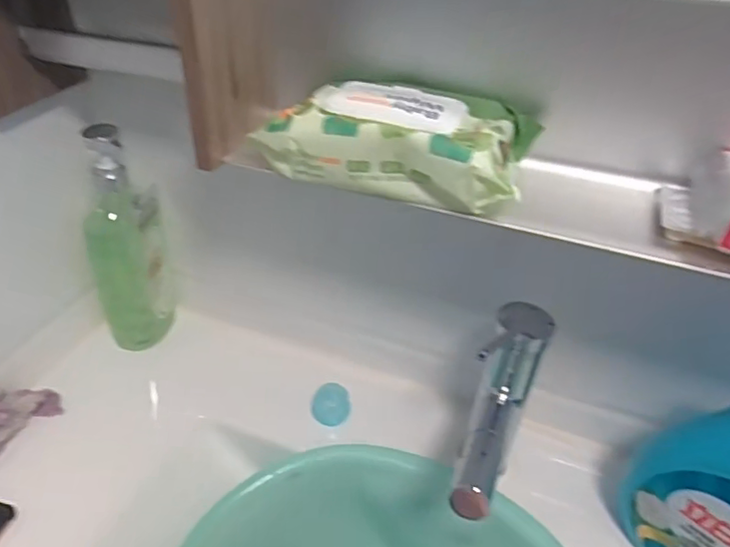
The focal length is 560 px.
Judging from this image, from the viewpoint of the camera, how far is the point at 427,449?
0.608 meters

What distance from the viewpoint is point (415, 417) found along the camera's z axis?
2.021ft

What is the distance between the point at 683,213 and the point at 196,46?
0.348m

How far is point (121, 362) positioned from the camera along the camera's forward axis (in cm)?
67.3

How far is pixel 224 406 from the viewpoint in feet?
2.106

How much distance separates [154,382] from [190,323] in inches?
3.22

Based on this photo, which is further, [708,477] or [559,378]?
[559,378]

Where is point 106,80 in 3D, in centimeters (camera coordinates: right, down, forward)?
(-27.8, -20.7, 58.4)

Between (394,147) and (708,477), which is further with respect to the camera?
(708,477)

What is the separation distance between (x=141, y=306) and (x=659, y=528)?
59.0 centimetres

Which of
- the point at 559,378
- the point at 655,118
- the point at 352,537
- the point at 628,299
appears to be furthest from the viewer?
the point at 559,378

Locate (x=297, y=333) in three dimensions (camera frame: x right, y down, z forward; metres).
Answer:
(-0.081, 0.071, 0.658)

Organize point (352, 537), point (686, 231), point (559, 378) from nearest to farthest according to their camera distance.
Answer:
point (686, 231), point (352, 537), point (559, 378)

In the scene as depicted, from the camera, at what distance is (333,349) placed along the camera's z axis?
64.8cm

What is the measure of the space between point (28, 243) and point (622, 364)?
0.673 meters

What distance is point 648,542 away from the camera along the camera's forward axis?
524mm

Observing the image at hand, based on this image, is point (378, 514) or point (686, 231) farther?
point (378, 514)

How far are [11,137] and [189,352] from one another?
304 mm

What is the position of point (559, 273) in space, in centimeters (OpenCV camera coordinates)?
(23.7, -0.1, 70.5)

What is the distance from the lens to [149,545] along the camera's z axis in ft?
1.745

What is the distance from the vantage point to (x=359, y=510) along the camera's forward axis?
577 mm

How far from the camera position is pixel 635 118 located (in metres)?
0.464

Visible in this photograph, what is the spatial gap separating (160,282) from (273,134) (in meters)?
0.355
